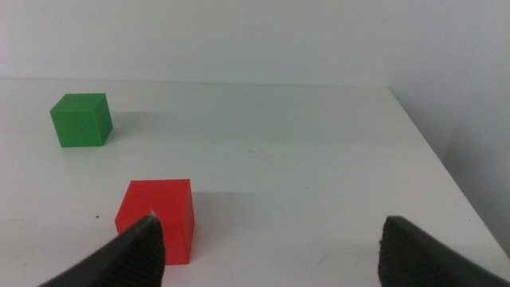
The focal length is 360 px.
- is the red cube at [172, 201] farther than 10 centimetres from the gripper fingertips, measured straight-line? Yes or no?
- Yes.
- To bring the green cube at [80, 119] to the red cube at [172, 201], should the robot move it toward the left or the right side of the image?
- Right.
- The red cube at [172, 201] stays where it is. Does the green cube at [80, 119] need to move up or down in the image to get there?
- Down.
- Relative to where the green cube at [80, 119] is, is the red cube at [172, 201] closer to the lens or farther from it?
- Closer.
